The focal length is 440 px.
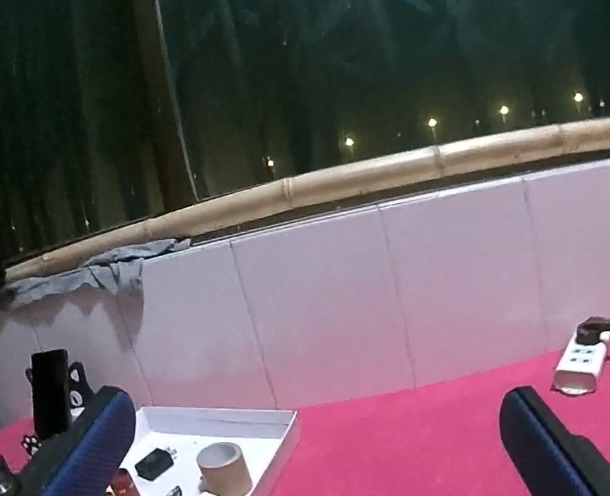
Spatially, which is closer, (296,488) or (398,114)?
(296,488)

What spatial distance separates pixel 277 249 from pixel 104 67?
0.447 m

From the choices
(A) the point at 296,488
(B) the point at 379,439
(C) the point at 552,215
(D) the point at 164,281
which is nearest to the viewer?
(A) the point at 296,488

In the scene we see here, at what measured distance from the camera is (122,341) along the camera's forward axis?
1.903 ft

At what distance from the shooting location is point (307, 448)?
0.459 metres

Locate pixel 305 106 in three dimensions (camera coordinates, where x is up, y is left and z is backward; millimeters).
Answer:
(224, 0, -666)

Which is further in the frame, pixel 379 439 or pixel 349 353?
pixel 349 353

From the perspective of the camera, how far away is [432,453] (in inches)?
15.46

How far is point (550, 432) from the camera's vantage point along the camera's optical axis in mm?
80

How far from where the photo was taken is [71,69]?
64.5 centimetres

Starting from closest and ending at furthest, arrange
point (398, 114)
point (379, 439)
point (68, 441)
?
point (68, 441) < point (379, 439) < point (398, 114)

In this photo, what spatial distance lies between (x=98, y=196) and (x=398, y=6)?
1.943 ft

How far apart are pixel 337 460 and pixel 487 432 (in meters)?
0.162

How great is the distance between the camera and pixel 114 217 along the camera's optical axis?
2.241ft

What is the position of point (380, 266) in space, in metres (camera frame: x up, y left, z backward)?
(-0.023, -0.092, -0.527)

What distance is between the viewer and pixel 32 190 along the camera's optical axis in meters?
0.690

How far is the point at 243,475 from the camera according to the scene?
15.29 inches

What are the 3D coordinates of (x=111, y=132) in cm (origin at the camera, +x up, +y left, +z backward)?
(19.3, 32.4, -65.9)

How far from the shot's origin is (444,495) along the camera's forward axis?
1.067 ft

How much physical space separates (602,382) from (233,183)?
602 mm

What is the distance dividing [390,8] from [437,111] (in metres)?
0.190

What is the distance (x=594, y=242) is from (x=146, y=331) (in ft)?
2.069
